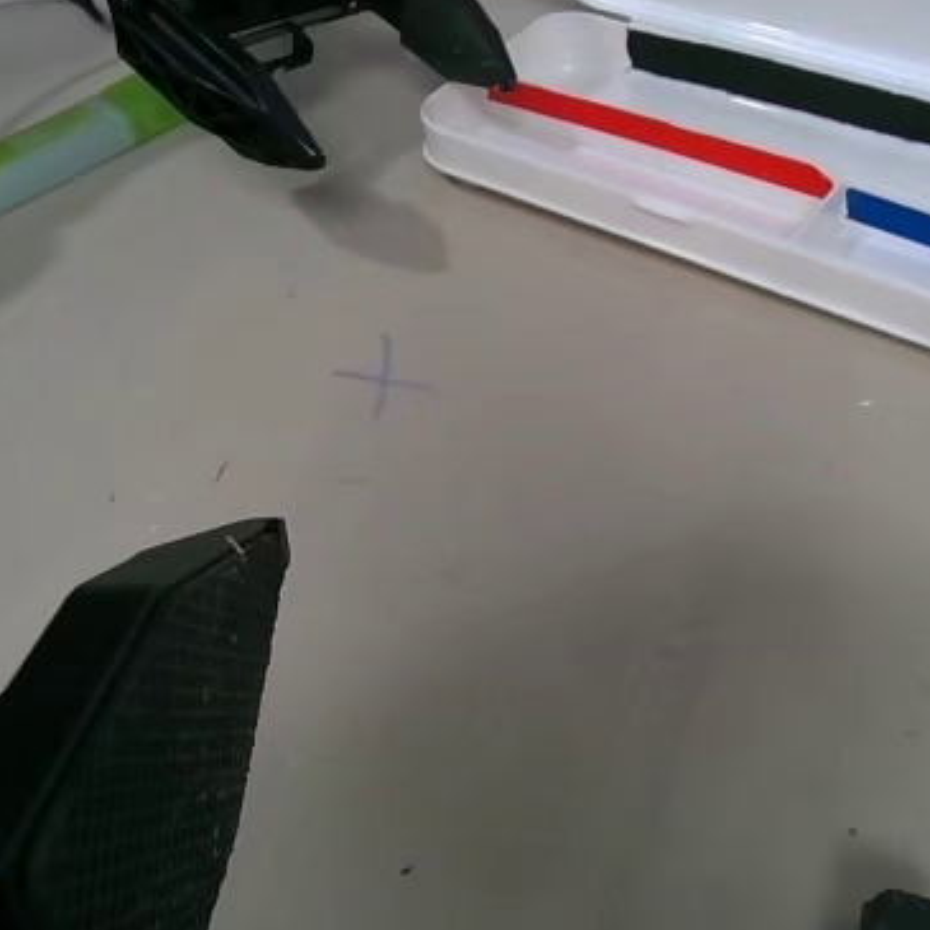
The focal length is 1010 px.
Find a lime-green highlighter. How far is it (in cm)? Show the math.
Pixel: (131, 115)
Edge pixels: (27, 128), (56, 188)
Size in the image = √((56 − 27)² + (188 − 128)²) = 67 px
Physical size ≈ 2.3 cm
Distance = focal length × physical size ÷ size in the image = 1010 × 2.3 ÷ 67 = 34.7 cm
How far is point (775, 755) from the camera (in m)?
0.189
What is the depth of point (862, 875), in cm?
17.2
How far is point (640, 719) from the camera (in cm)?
19.7
